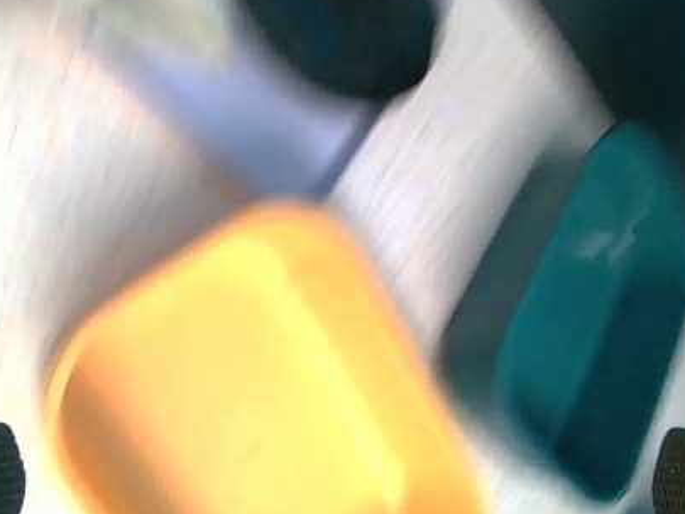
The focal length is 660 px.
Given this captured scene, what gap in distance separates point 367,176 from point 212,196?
108 millimetres

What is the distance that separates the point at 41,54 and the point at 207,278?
0.442 feet

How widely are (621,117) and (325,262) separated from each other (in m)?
0.344

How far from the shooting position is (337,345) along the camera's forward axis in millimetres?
389

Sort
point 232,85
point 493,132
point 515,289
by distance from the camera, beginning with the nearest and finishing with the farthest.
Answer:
point 232,85, point 515,289, point 493,132

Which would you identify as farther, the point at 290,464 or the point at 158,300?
the point at 290,464

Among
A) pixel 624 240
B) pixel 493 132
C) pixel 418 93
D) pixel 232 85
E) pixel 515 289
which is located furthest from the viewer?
pixel 624 240

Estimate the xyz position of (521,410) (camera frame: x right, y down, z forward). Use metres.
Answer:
(0.129, 0.110, 0.484)

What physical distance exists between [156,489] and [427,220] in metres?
0.232

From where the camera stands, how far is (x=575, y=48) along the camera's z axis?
524mm

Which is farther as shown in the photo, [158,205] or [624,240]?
[624,240]

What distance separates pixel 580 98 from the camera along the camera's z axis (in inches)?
21.55

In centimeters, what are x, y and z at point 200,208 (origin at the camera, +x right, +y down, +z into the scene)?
(-7.5, -2.6, 34.6)

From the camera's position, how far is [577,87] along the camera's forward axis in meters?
0.547

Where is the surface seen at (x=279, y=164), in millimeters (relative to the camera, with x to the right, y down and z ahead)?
(-36, -53, 372)

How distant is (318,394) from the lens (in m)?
0.383

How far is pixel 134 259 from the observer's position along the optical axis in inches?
12.78

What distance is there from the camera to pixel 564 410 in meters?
0.510

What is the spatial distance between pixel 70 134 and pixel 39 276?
6.9 cm

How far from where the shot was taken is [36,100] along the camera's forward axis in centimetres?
29.9

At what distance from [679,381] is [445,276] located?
316 millimetres

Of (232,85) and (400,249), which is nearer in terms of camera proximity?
(232,85)

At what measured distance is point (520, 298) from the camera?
0.401 m
